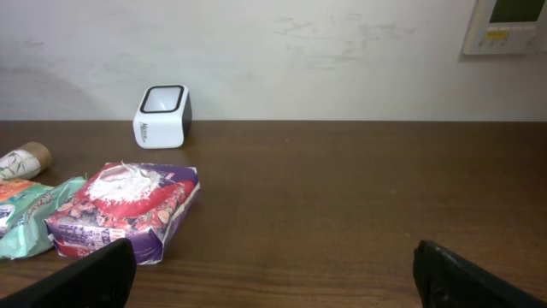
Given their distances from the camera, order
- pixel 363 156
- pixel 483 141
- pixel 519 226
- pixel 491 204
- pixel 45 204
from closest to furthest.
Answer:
pixel 45 204, pixel 519 226, pixel 491 204, pixel 363 156, pixel 483 141

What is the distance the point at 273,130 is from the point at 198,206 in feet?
0.858

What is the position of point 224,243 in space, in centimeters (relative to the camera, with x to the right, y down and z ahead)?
(-5.4, 10.5, 32.1)

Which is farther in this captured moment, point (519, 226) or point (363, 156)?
point (363, 156)

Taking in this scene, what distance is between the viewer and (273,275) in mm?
282

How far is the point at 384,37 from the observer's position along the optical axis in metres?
0.535

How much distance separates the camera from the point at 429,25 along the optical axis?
52.0 cm

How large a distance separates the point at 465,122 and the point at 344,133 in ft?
0.907

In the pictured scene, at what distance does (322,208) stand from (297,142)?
192 mm

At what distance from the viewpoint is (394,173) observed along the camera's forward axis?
0.438 metres

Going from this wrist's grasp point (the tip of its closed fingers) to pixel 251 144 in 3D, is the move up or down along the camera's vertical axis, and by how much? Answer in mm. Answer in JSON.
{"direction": "up", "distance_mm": 52}

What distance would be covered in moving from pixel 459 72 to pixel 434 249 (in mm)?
613

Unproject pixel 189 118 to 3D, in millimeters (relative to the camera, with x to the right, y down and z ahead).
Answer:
(-172, -72, 582)

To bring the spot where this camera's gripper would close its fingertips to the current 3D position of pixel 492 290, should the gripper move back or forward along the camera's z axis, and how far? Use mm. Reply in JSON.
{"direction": "back", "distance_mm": 33}

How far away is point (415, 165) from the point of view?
1.497 feet

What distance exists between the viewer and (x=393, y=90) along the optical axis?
0.585 metres

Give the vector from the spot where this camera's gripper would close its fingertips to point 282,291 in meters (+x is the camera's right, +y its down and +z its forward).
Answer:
(0.011, 0.099, 0.172)

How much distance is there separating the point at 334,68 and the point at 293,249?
0.398 meters

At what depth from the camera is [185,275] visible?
0.284m

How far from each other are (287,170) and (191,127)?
27.1cm

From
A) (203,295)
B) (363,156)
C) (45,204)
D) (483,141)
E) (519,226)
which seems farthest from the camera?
(483,141)

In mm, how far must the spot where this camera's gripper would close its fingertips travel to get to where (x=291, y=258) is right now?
221

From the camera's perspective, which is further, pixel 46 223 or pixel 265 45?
pixel 265 45

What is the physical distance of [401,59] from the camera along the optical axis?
55.4cm

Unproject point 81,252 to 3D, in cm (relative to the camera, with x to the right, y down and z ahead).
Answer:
(-19.7, 10.4, 28.6)

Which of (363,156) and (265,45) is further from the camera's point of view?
(265,45)

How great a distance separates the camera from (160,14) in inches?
21.29
